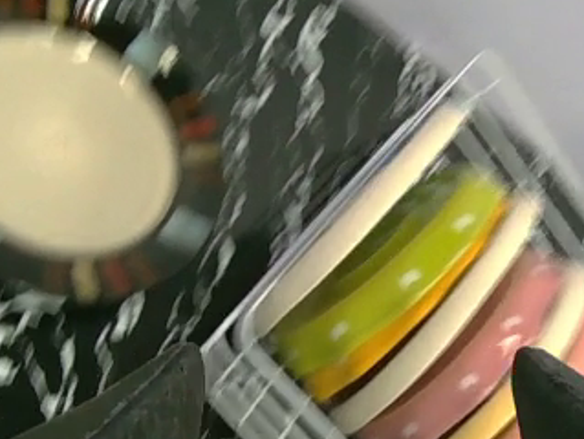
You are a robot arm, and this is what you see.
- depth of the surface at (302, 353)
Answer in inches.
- 17 inches
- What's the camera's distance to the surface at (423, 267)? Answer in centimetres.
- 40 centimetres
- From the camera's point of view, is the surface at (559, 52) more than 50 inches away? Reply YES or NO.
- NO
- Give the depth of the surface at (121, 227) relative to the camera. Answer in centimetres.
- 48 centimetres
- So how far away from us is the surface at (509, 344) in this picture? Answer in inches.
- 16 inches
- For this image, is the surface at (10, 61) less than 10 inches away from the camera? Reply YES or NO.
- NO
